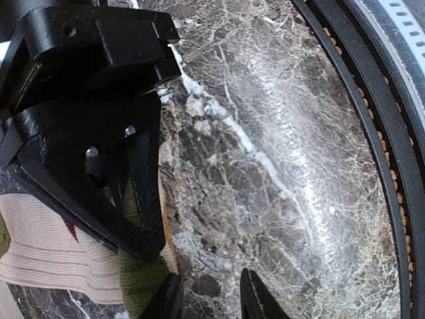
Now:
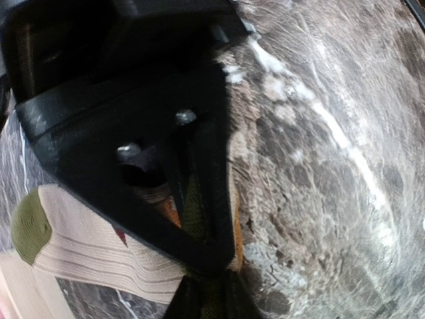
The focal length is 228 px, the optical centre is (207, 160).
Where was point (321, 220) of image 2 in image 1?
[235, 210]
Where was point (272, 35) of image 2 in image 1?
[195, 63]
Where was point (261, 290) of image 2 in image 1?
[192, 274]
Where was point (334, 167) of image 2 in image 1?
[242, 167]
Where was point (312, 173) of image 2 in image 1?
[225, 172]
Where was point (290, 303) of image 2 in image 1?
[220, 285]
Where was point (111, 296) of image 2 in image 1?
[63, 297]
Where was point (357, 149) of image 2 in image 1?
[262, 152]
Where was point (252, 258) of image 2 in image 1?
[181, 246]
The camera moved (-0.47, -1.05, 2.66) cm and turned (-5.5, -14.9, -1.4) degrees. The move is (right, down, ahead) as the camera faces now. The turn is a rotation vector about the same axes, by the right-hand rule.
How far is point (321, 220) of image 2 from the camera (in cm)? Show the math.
Match in image 1: (235, 210)
Lens distortion: too large to triangulate
Depth by eye ~ 9.4 cm
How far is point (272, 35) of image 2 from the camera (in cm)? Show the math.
Match in image 1: (195, 63)
Lens distortion: too large to triangulate
Depth by eye ~ 10.1 cm
